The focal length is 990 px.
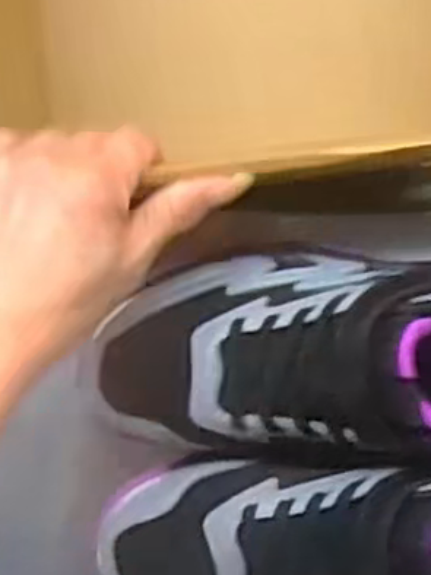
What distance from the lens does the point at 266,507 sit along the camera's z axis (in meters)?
0.409

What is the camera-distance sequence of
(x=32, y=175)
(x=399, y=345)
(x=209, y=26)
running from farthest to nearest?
(x=209, y=26) → (x=32, y=175) → (x=399, y=345)

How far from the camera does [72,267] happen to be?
37.5cm

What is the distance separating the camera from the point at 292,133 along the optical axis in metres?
0.520

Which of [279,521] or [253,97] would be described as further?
[253,97]

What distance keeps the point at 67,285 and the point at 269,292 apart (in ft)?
0.314

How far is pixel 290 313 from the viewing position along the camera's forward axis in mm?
409

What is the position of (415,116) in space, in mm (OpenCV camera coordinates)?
(107, -92, 519)

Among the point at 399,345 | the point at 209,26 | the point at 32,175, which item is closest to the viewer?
the point at 399,345

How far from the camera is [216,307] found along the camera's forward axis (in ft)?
1.422

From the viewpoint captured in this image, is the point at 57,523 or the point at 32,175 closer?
the point at 32,175

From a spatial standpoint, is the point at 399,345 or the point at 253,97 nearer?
the point at 399,345

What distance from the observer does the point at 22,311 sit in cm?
37.6

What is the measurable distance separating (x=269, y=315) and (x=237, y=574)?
0.108 m

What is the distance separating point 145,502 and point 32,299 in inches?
4.75

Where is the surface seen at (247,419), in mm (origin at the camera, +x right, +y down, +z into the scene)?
(14, 55, 415)

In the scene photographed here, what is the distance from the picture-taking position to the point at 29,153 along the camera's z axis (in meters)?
0.394

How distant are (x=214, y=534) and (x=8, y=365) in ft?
0.387

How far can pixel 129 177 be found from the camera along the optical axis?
0.395 m

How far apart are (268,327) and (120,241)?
7.2 centimetres

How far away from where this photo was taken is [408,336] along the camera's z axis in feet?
1.144

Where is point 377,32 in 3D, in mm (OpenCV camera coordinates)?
(88, -138, 523)

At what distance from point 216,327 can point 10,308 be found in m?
0.091
